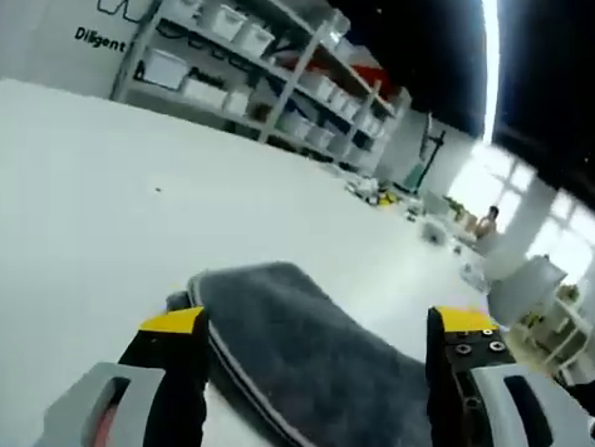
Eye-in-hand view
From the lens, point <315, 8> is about 2.69 metres away.
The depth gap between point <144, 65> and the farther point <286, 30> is 0.75 metres.
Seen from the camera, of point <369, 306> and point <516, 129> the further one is point <516, 129>.
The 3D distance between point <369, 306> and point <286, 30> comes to 3.08 metres.
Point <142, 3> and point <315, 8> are 2.25 metres apart.
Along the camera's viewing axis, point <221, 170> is 0.64 metres out.
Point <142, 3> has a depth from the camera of 1.50 metres.
